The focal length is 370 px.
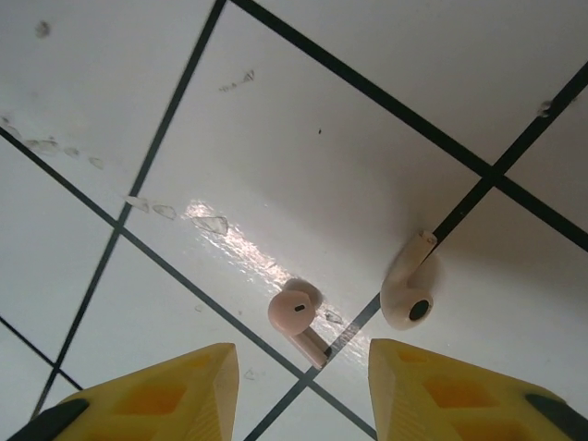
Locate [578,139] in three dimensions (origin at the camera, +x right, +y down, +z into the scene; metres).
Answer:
(0.075, -0.022, 0.096)

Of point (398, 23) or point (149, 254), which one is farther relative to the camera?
point (149, 254)

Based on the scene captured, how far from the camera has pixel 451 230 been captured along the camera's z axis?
11.2 centimetres

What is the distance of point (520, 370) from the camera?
11.6cm

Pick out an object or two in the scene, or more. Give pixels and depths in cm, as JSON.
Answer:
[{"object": "white tiled table", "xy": [275, 138], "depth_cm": 12.2}]

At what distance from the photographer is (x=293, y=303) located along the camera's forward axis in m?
0.13

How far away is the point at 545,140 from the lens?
99 mm

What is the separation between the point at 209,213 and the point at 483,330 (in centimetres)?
10.3

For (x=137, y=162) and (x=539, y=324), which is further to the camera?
(x=137, y=162)

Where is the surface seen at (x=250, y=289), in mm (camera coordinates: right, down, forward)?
(-17, 27, 141)

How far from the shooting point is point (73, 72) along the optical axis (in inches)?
5.56

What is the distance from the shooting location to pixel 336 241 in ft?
0.41

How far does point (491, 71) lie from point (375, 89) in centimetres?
3.1

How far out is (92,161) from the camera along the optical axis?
0.15 metres

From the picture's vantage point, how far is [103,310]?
0.17 metres

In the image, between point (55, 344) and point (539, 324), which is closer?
point (539, 324)

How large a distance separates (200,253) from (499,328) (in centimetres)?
10.9
